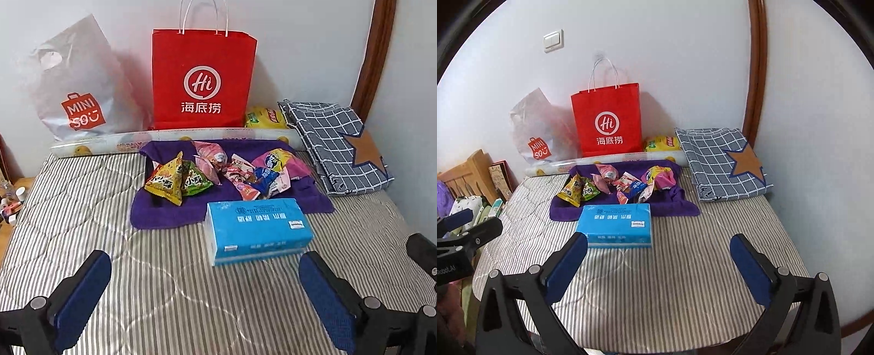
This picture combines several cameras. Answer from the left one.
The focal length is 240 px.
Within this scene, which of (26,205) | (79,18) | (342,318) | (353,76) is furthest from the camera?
(353,76)

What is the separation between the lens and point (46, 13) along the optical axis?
37.5 centimetres

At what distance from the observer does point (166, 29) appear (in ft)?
1.61

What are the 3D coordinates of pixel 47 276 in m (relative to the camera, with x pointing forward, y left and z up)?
(0.275, 0.267, -0.154)

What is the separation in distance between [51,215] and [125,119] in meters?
0.27

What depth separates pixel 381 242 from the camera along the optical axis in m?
0.41

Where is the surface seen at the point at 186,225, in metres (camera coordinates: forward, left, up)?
(0.396, 0.054, -0.082)

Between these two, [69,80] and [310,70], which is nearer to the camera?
[69,80]

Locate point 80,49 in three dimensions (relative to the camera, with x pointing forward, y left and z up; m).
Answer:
(0.348, 0.260, 0.251)

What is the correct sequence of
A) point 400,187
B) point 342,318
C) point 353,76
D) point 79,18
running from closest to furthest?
point 342,318, point 79,18, point 400,187, point 353,76

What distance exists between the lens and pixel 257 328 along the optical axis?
10.64 inches

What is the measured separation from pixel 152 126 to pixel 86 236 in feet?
1.20

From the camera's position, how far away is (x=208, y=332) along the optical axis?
0.856 ft

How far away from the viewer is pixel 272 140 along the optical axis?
22.58 inches

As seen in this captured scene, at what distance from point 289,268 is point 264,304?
0.255ft

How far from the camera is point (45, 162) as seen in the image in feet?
1.57

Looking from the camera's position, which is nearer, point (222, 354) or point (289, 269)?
point (222, 354)

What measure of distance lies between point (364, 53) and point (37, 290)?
1058mm

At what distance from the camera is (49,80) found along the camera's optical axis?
0.37 metres

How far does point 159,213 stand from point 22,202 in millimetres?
521

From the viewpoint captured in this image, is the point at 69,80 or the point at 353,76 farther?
the point at 353,76

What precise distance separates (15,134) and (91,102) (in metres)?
0.41

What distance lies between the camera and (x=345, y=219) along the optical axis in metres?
0.45
